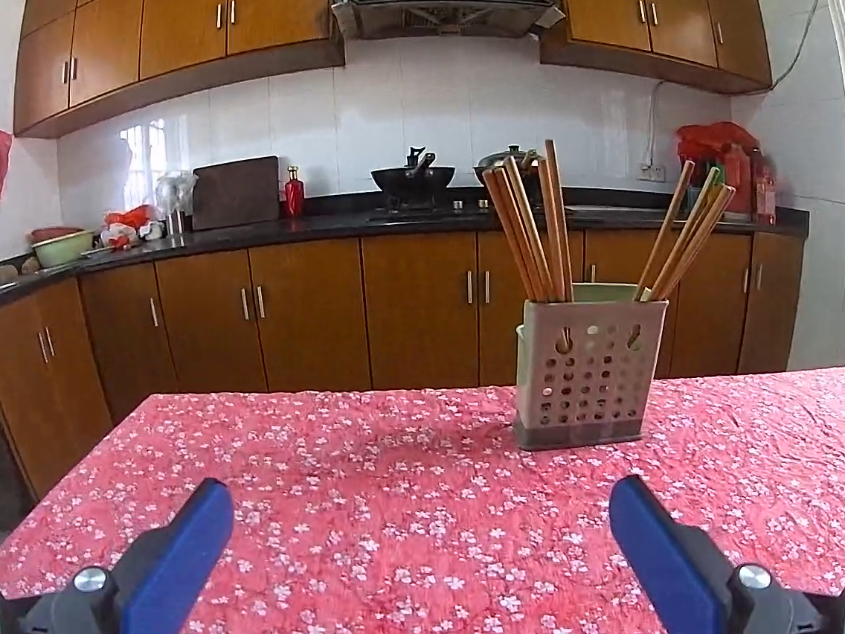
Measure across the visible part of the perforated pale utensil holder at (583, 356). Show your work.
True size: about 15.7 cm
Edges: (588, 445), (593, 283)
Size in pixels = sqrt((593 - 588)^2 + (445 - 283)^2) = 162 px
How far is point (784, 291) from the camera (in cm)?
156.9
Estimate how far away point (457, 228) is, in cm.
145.1
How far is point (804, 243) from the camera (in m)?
1.493
